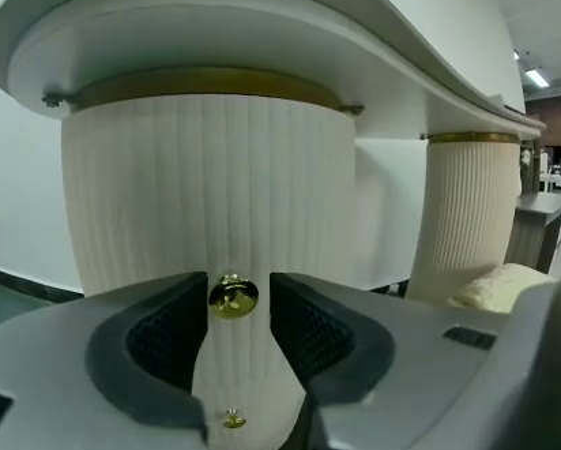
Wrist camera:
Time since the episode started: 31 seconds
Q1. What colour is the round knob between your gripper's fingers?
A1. The knob between my fingers is a shiny gold colour.

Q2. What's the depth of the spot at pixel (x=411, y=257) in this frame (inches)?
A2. 38.3

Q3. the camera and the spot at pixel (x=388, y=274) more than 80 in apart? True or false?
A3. false

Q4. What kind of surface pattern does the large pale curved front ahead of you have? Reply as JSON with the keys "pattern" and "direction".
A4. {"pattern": "ridges", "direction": "vertical"}

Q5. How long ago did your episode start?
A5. 31 seconds ago

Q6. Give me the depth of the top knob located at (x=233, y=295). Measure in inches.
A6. 4.2

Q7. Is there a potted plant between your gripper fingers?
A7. No, there isn't.

